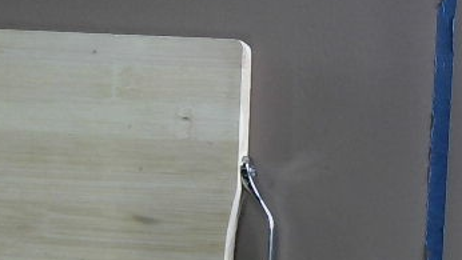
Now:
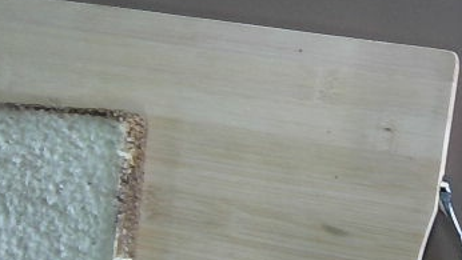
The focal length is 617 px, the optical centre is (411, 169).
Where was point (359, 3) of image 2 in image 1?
[152, 2]
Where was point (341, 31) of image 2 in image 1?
[136, 30]
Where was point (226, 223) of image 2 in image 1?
[37, 224]
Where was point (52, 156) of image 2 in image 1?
out of view
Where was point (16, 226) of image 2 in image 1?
out of view
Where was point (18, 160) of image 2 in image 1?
out of view
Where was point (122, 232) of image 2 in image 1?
out of view
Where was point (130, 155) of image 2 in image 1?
out of view
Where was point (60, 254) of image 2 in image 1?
out of view
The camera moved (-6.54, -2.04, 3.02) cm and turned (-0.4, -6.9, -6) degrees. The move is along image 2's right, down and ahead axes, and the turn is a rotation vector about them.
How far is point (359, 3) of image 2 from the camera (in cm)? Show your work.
Match in image 1: (152, 2)
Lens distortion: small
With the camera's turn undone = (152, 2) rotated by (0.4, 6.9, 6) degrees = (253, -17)
Shift in x = 253 - 359 = -106 px
Pixels from centre = 253 - 411 = -158 px
Depth = (focal length × move right - pixels from centre × move ahead) / shift = (617 × (-6.54) - (-158) × 3.02) / (-106) = (-4035.18 - (-477.16)) / (-106) = -3558.02 / (-106) = 33.6 cm
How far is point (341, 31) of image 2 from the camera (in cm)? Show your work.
Match in image 1: (136, 30)
Lens distortion: small
With the camera's turn undone = (136, 30) rotated by (0.4, 6.9, 6) degrees = (236, 8)
Shift in x = 236 - 341 = -105 px
Pixels from centre = 236 - 411 = -175 px
Depth = (focal length × move right - pixels from centre × move ahead) / shift = (617 × (-6.54) - (-175) × 3.02) / (-105) = (-4035.18 - (-528.5)) / (-105) = -3506.68 / (-105) = 33.4 cm
